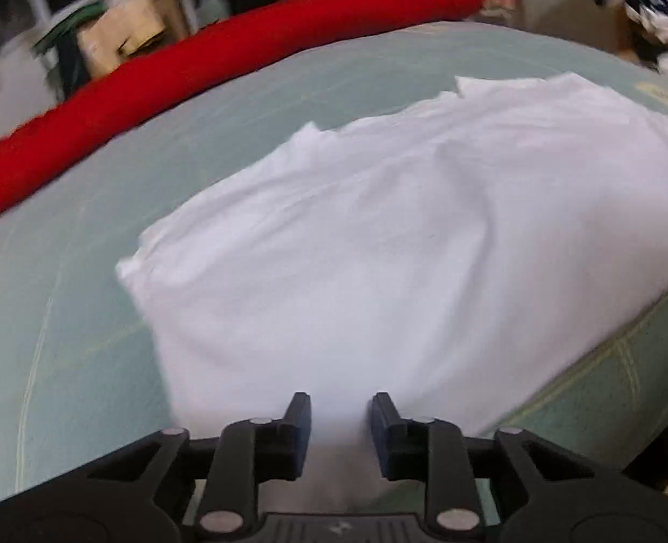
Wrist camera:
**What depth would a depth sensor at the camera report for the pale green worktop located at column 21, row 355 (inches)? Number only.**
8.6

**Let me know the depth of the spot at pixel column 133, row 466. Answer in inches. Number only.**
3.0

**Estimate the distance between the camera and the spot at pixel column 398, row 98. Answer in inches. Number only.**
15.3

**Can you tell how far the white garment located at column 399, row 247 is from the camera (inches)? Number only.**
7.4

**Of the spot at pixel column 336, row 15 and the spot at pixel column 39, row 436, which has the smaller depth?**
spot at pixel column 39, row 436

**Quick one: depth of the spot at pixel column 367, row 255 (inches)? Number only.**
7.4

**So how far away from us is the spot at pixel column 238, row 282 in this picture (inches)? Number only.**
7.5

